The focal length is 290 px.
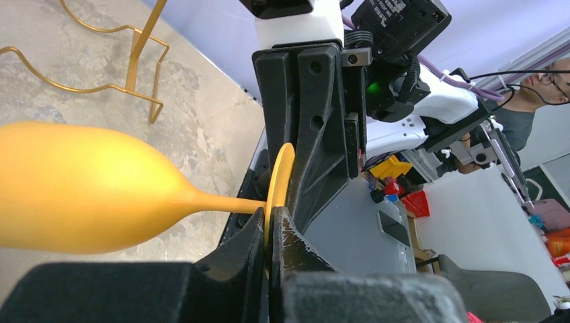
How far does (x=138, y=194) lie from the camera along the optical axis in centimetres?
14.4

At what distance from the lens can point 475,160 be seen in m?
0.761

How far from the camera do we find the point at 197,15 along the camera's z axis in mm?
644

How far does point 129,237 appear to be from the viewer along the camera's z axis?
0.146 meters

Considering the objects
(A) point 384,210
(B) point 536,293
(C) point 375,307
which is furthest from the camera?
(B) point 536,293

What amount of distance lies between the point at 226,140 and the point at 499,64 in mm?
639

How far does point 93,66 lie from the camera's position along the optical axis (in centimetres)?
43.9

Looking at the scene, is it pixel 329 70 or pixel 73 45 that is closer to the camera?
pixel 329 70

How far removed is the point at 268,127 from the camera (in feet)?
0.625

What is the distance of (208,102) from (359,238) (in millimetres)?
469

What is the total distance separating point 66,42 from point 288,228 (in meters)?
0.502

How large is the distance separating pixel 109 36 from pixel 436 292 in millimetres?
603

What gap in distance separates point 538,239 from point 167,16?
279.6 centimetres

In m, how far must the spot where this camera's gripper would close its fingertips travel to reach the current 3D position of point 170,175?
0.062

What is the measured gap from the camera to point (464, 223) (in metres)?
2.598

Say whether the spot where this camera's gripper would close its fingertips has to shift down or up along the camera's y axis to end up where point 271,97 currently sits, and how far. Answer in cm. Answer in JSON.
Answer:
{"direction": "up", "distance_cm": 6.8}

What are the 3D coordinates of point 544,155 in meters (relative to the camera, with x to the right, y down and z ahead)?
(2.318, -0.077, 2.598)

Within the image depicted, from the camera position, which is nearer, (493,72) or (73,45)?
(73,45)

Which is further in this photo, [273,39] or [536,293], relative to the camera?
[536,293]

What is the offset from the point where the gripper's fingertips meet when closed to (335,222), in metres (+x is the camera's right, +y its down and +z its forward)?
(0.113, 0.109, 0.517)

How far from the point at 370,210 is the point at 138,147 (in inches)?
29.22

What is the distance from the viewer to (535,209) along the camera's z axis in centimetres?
238.1

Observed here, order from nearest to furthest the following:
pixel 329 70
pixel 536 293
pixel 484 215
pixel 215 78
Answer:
pixel 329 70, pixel 215 78, pixel 536 293, pixel 484 215

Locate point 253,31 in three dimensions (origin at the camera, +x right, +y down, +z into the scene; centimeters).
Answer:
(-8.2, -29.8, 64.9)

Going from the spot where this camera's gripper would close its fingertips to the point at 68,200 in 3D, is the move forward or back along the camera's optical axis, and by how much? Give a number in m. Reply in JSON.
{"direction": "back", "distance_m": 0.018}

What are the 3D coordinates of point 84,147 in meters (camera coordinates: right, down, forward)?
(-0.101, -0.008, 0.141)

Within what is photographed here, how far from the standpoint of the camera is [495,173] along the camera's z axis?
8.929 feet
